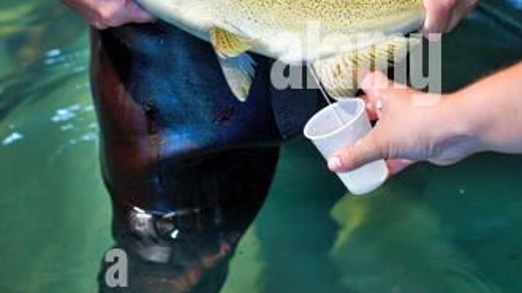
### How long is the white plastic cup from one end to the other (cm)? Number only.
8.3

